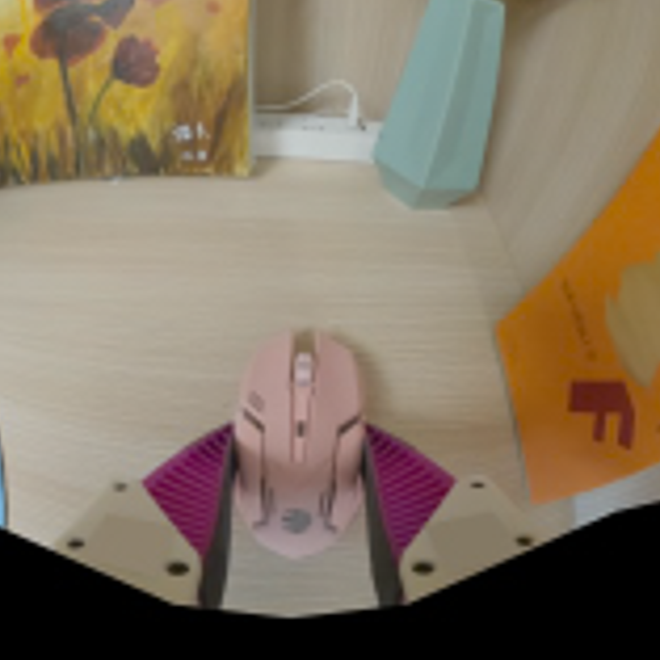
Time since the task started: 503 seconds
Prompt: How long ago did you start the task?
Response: I started the task 503 seconds ago.

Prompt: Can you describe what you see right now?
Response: My gripper is around a pink computer mouse on a pale surface, with a flower picture, a pale green faceted object, a white strip with a cable and an orange item with a red letter F around it.

Prompt: Is the flower painting at column 94, row 18 more in the foreground than pixel column 477, row 224?
Response: yes

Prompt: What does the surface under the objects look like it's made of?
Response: Pale wood or wood-effect board

Prompt: Which has the lower depth value, the pale wooden worktop at column 241, row 258 or pixel column 149, row 548?
Response: pixel column 149, row 548

